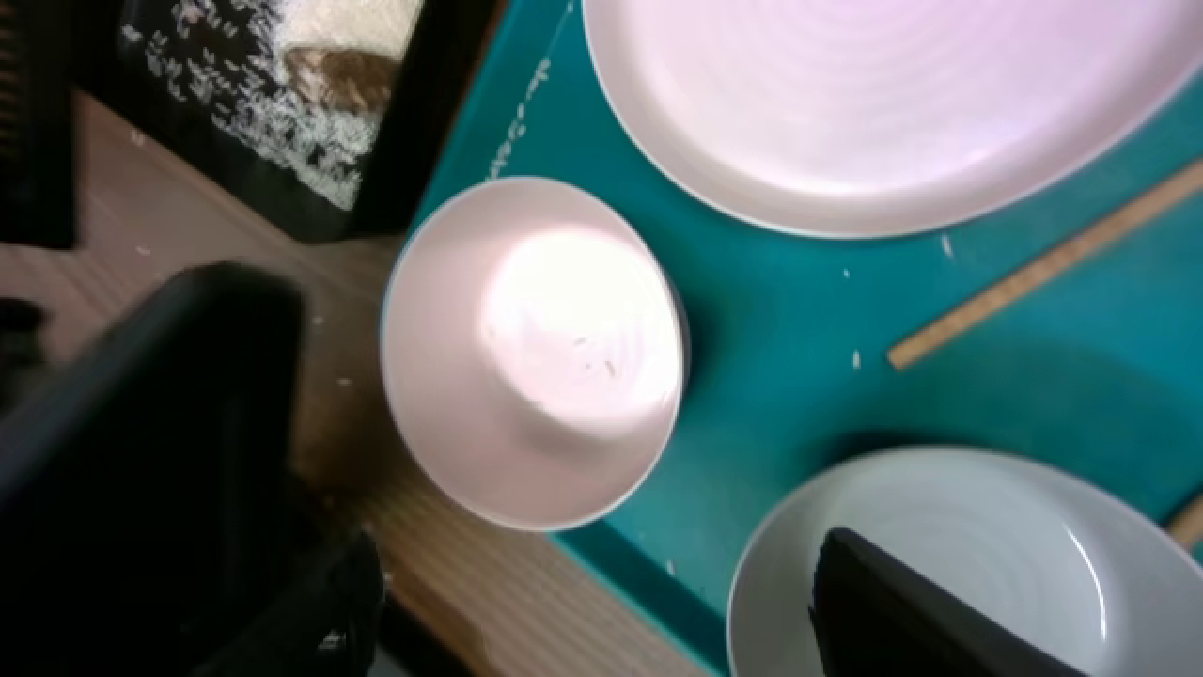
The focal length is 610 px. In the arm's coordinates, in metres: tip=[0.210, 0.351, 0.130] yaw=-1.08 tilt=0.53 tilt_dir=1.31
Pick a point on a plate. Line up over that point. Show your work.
Plate: at (867, 119)
Spot straight below the gripper: (748, 407)
Gap right in the picture ≈ 0.036 m
Gap up in the picture ≈ 0.097 m
Picture right, in the arm's axes = (cos(yaw), sin(yaw)) = (cos(-1.08), sin(-1.08)) = (0.471, -0.882)
Picture up, in the arm's axes = (-sin(yaw), cos(yaw)) = (0.882, 0.471)
Move = gap right * picture right + gap up * picture up = 0.036 * (0.471, -0.882) + 0.097 * (0.882, 0.471) = (0.103, 0.014) m
Target = tip + move = (0.210, 0.351) + (0.103, 0.014) = (0.313, 0.365) m
Length of the move = sqrt(0.103^2 + 0.014^2) = 0.104 m
Already lined up (within 0.02 m)? 0.104 >= 0.02, so no
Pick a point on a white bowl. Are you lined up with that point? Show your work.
White bowl: at (532, 345)
Spot straight below the gripper: (748, 407)
Gap right in the picture ≈ -0.090 m
Gap up in the picture ≈ 0.019 m
Picture right, in the arm's axes = (cos(yaw), sin(yaw)) = (cos(-1.08), sin(-1.08)) = (0.471, -0.882)
Picture up, in the arm's axes = (-sin(yaw), cos(yaw)) = (0.882, 0.471)
Move = gap right * picture right + gap up * picture up = -0.090 * (0.471, -0.882) + 0.019 * (0.882, 0.471) = (-0.026, 0.088) m
Target = tip + move = (0.210, 0.351) + (-0.026, 0.088) = (0.184, 0.439) m
Length of the move = sqrt((-0.026)^2 + 0.088^2) = 0.092 m
Lined up (within 0.02 m)? 0.092 >= 0.02, so no
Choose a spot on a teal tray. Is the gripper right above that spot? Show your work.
Teal tray: at (1066, 386)
Spot straight below the gripper: (748, 407)
Gap right in the picture ≈ 0.095 m
Gap up in the picture ≈ 0.015 m
Picture right, in the arm's axes = (cos(yaw), sin(yaw)) = (cos(-1.08), sin(-1.08)) = (0.471, -0.882)
Picture up, in the arm's axes = (-sin(yaw), cos(yaw)) = (0.882, 0.471)
Move = gap right * picture right + gap up * picture up = 0.095 * (0.471, -0.882) + 0.015 * (0.882, 0.471) = (0.058, -0.077) m
Target = tip + move = (0.210, 0.351) + (0.058, -0.077) = (0.268, 0.274) m
Length of the move = sqrt(0.058^2 + (-0.077)^2) = 0.096 m
Lined up (within 0.02 m)? 0.096 >= 0.02, so no
